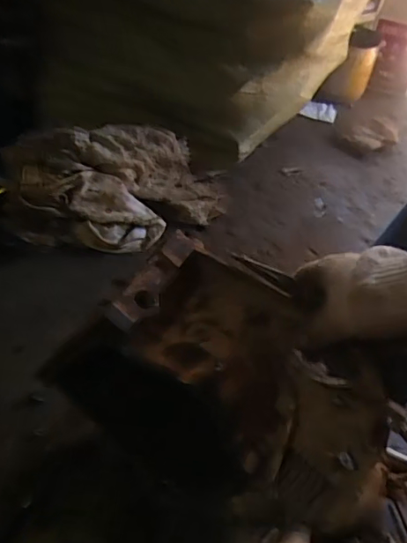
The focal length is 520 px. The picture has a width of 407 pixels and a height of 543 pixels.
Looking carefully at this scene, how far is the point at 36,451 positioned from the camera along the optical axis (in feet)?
2.06

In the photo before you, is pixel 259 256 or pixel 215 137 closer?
pixel 259 256

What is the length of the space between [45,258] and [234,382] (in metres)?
0.51

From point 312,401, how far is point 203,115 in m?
0.64

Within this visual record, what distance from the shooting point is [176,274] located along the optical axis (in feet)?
1.42

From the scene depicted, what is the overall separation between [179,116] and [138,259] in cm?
30.3

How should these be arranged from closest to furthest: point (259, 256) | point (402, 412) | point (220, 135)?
point (402, 412)
point (259, 256)
point (220, 135)

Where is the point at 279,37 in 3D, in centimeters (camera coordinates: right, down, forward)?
(13.2, -40.5, 90.6)

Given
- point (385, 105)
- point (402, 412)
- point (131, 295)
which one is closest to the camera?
point (131, 295)

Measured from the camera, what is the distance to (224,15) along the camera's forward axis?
902 millimetres

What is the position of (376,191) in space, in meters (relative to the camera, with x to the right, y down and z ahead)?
(0.348, -0.160, 1.040)

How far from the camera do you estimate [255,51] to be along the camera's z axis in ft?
3.02

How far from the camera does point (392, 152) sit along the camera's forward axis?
1141mm

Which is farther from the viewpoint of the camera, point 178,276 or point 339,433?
point 339,433

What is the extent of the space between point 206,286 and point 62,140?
0.53 m

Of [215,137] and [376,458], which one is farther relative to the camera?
[215,137]

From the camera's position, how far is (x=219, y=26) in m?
0.91

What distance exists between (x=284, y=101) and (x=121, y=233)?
41.4cm

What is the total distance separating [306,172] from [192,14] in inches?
14.64

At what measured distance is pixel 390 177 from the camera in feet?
3.53

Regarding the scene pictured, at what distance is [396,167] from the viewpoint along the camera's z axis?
110.7cm

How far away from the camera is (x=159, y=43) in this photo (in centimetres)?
94.0

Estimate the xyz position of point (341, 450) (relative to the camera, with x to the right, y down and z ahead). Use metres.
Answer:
(0.130, 0.169, 0.481)
